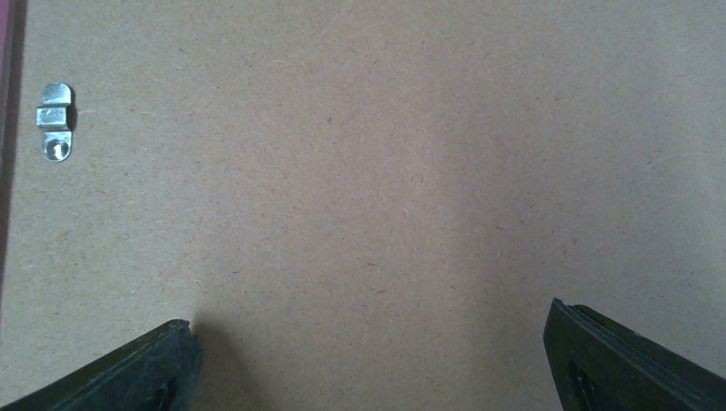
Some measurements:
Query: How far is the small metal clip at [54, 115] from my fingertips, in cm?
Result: 11.6
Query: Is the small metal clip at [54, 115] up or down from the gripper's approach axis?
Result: up
